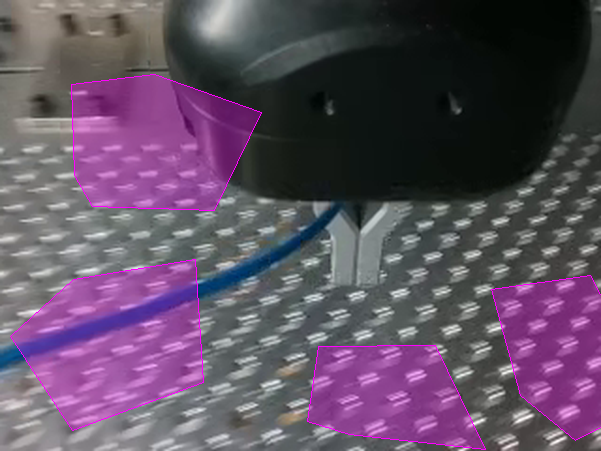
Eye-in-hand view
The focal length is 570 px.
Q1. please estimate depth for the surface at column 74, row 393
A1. Roughly 222 mm.

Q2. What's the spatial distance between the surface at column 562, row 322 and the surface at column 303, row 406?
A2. Roughly 125 mm.

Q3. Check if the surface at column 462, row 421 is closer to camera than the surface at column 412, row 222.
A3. Yep.

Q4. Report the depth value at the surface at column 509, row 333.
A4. Roughly 250 mm.

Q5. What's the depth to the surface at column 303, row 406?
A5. Roughly 223 mm.

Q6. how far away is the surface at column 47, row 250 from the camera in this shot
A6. Roughly 265 mm.

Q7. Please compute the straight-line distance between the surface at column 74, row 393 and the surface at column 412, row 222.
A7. Roughly 172 mm.

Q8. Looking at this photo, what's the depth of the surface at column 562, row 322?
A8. Roughly 255 mm.

